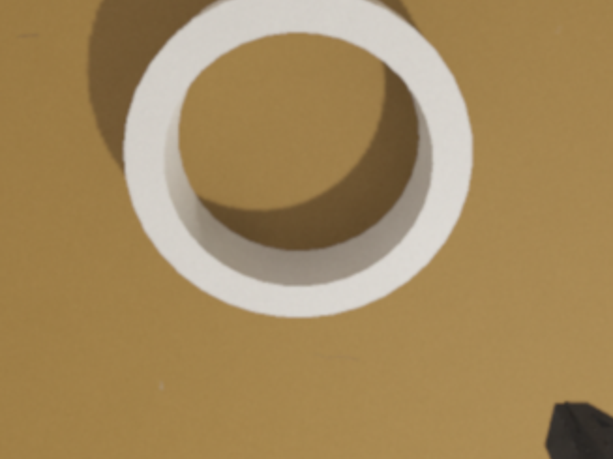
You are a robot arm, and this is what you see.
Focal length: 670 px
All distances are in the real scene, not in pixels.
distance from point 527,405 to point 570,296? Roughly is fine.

0.05 meters

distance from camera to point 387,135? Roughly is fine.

0.21 meters

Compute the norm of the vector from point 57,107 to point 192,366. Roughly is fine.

0.10 meters

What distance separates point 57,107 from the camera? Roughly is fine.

0.20 meters

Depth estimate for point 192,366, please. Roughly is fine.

0.25 meters

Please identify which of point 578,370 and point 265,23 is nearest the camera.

point 265,23

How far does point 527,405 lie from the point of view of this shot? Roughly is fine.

0.26 meters

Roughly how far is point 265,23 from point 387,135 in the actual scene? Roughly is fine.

0.06 meters

